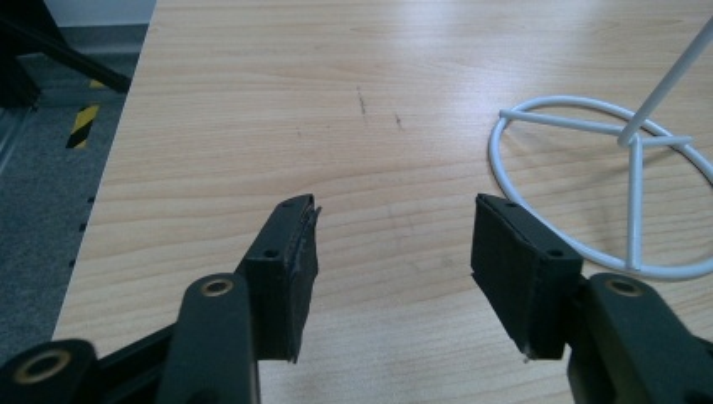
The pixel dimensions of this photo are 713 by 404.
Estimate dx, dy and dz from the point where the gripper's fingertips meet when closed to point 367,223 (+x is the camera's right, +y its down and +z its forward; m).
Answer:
(-0.004, 0.004, 0.069)

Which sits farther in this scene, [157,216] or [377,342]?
[157,216]

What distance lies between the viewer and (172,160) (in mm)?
199

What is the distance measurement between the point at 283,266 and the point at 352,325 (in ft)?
0.291

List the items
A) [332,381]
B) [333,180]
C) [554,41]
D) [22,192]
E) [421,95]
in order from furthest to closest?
[22,192], [554,41], [421,95], [333,180], [332,381]

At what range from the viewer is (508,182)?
198mm

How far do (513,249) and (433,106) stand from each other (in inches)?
7.00

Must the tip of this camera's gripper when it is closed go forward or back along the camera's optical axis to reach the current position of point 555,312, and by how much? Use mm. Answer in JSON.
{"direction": "back", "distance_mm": 39}

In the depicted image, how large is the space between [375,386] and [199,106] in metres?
0.190

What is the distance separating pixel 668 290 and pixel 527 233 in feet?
0.473

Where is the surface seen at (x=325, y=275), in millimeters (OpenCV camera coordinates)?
(-13, 33, 163)

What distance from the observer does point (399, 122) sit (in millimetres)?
230

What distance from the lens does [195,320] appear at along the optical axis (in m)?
0.059

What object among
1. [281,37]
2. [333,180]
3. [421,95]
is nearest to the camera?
[333,180]

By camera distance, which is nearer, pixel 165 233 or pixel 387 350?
pixel 387 350

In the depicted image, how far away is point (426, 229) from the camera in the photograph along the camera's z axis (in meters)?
0.181

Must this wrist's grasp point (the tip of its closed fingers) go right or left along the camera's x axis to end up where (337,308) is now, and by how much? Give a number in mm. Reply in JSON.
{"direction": "left", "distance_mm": 18}

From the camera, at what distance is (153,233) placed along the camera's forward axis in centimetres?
17.1

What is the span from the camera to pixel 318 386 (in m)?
0.135

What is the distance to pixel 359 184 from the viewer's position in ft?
0.647

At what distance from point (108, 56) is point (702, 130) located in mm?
1617

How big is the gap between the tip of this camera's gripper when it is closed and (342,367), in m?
0.065

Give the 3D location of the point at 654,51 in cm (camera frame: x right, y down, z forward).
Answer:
(25.7, -12.8, 30.9)

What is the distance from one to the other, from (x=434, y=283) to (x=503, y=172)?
8.1 centimetres

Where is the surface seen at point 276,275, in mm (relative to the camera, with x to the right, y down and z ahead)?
(-15, 15, 71)

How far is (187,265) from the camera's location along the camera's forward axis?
162 millimetres
